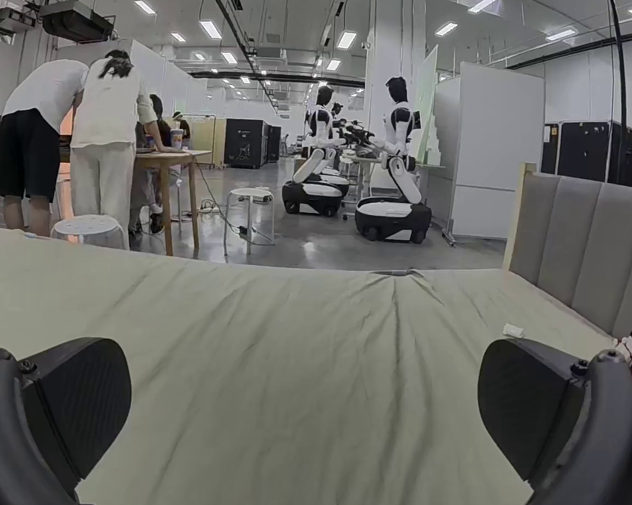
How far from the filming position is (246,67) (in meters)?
7.12

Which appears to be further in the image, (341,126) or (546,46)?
(546,46)

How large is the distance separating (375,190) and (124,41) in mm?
6216

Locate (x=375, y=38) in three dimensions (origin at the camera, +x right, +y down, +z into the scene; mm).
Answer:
(1163, -3926, 4819)

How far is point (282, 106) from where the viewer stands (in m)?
7.32

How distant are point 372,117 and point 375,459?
226.24 inches

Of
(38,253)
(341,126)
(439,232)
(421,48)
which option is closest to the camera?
(38,253)

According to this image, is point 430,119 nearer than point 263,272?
No

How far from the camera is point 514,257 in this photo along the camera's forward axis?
3.154ft

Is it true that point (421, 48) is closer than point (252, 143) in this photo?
Yes

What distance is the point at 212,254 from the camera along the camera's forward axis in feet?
7.39

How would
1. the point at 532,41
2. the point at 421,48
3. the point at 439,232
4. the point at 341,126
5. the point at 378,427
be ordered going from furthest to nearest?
the point at 532,41 → the point at 421,48 → the point at 439,232 → the point at 341,126 → the point at 378,427

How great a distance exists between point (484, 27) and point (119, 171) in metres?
8.12

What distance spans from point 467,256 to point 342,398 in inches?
98.03

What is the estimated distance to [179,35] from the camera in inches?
247.32

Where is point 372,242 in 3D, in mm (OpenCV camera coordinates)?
(515, -83, 2860)

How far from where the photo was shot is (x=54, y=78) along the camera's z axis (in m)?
1.16

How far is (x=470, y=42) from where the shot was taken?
579.8cm

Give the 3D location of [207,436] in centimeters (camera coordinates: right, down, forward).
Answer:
(-13.8, 25.0, 36.2)

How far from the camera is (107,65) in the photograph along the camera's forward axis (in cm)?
124.9

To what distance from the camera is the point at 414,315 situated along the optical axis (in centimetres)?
70.9

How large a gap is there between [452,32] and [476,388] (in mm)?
7889

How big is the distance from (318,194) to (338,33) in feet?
17.75
